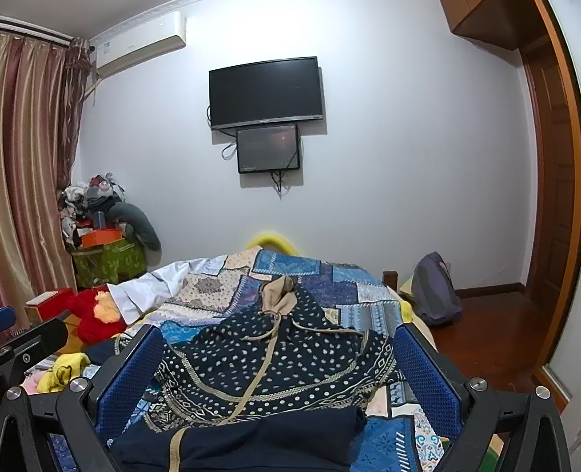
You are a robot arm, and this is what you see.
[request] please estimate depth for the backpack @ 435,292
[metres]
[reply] It's roughly 1.535 metres from the lens.
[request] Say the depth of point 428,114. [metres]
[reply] It's about 1.547 metres away.
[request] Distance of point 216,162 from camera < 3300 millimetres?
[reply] Yes.
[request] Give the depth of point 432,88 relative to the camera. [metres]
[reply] About 1.502 metres.
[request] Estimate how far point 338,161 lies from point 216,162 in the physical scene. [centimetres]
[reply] They're about 81.8 centimetres apart.
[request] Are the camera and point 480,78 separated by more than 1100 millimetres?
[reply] Yes.
